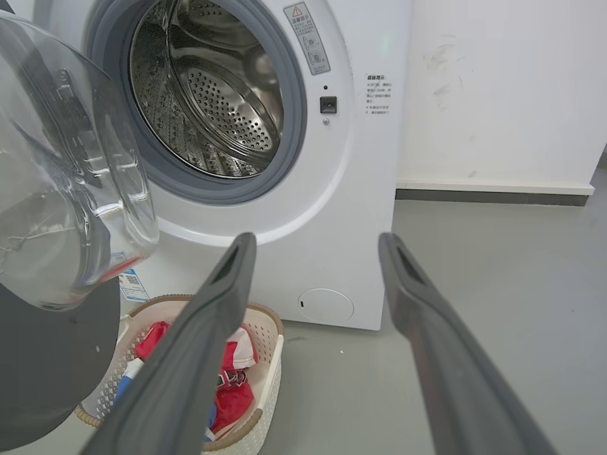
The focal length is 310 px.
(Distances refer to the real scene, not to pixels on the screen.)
distance from point (576, 179) to point (380, 392) is roughly 952 mm
The distance from the camera to point (576, 179) is 963 mm.
From where the picture was taken, point (61, 438) is about 543 mm away.
Measured from the camera, point (162, 285) is 700 mm away.
